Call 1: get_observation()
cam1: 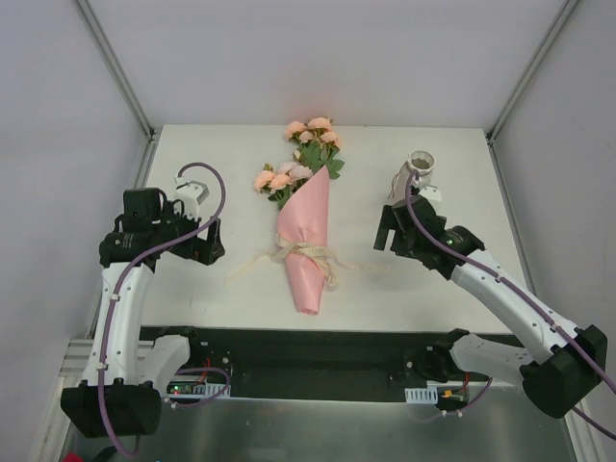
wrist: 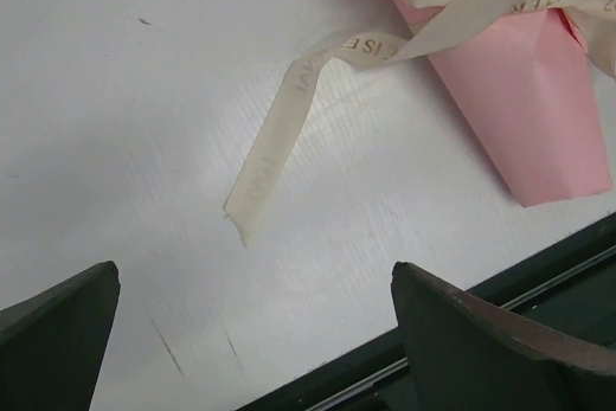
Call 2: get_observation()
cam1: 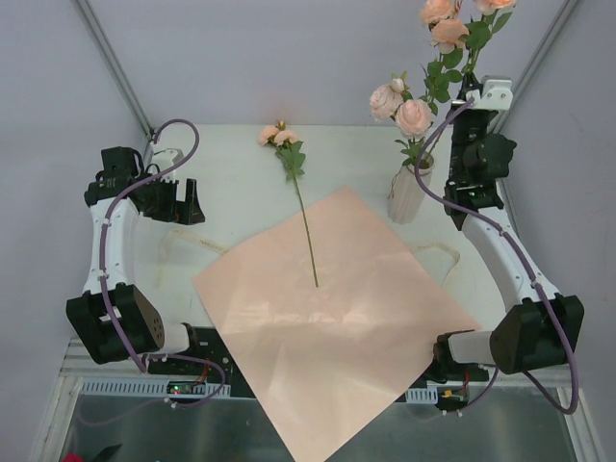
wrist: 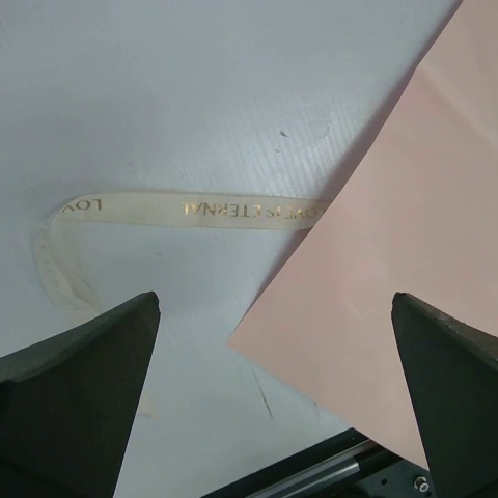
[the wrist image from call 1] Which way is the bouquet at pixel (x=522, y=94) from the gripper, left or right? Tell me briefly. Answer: The bouquet at pixel (x=522, y=94)? right.
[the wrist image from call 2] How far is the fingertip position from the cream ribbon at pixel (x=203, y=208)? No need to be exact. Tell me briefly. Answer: About 17 cm.
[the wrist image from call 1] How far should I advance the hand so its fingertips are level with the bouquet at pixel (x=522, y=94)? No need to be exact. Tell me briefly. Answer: 16 cm ahead.
